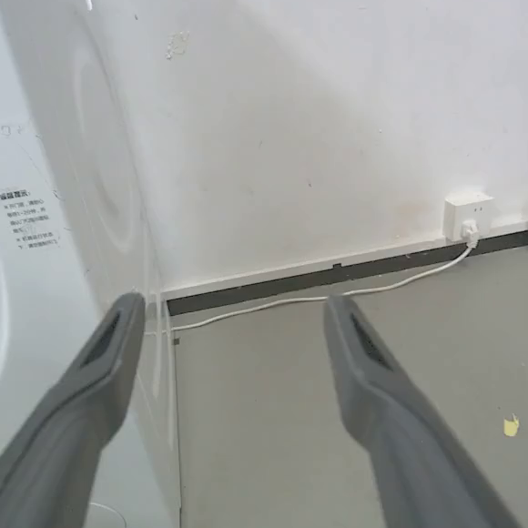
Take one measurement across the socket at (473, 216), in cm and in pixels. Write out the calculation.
Actual size ≈ 10.6 cm
Edges: (443, 216), (492, 216)
Size in the image = 492 − 443 = 49 px
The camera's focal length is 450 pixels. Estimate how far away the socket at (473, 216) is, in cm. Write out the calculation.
Distance = focal length × actual size / size in the image = 450 × 10.6 / 49 = 97.3 cm
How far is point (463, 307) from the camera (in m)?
0.895
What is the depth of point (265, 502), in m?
0.613
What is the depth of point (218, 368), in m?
0.862
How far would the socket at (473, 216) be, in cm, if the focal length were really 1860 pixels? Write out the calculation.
Distance = focal length × actual size / size in the image = 1860 × 10.6 / 49 = 402.4 cm
